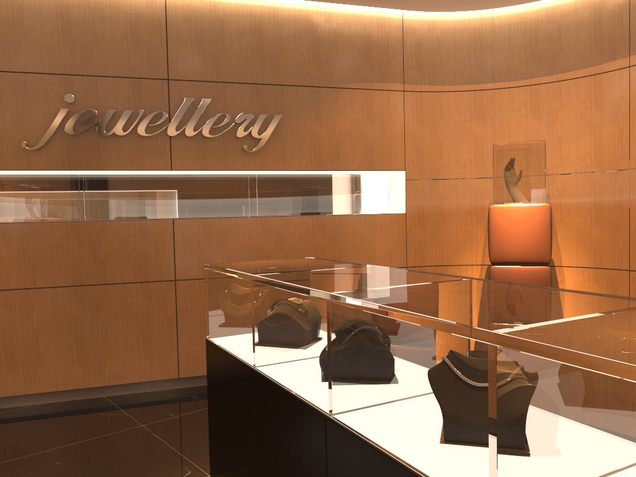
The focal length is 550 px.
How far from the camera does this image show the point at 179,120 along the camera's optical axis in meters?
4.53

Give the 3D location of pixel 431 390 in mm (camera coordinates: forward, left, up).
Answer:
(1228, -254, -339)

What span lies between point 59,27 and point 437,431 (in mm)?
4346

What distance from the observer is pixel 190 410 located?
164 inches

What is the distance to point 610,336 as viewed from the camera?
3.29ft

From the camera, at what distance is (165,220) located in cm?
458

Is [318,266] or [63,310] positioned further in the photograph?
[63,310]

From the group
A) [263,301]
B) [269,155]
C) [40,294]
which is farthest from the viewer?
[269,155]

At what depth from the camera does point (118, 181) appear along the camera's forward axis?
14.6ft

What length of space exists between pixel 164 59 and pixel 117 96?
49 centimetres

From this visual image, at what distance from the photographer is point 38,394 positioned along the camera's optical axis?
173 inches

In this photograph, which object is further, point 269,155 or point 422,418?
point 269,155

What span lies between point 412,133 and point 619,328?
14.2ft

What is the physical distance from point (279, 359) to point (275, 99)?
3.30 m

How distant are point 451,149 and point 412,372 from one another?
4.29 meters

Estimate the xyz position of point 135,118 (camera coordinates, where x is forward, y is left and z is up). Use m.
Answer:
(4.48, 1.48, 0.97)

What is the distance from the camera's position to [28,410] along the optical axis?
4.24 metres

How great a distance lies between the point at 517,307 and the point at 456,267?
4.09 metres

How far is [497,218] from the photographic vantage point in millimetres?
4442

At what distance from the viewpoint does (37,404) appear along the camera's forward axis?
438 centimetres

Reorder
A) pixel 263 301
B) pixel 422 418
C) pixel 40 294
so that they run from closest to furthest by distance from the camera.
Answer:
pixel 422 418, pixel 263 301, pixel 40 294

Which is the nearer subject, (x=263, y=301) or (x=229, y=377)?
(x=263, y=301)

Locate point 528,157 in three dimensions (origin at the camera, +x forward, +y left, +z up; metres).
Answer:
(4.38, -1.67, 0.64)
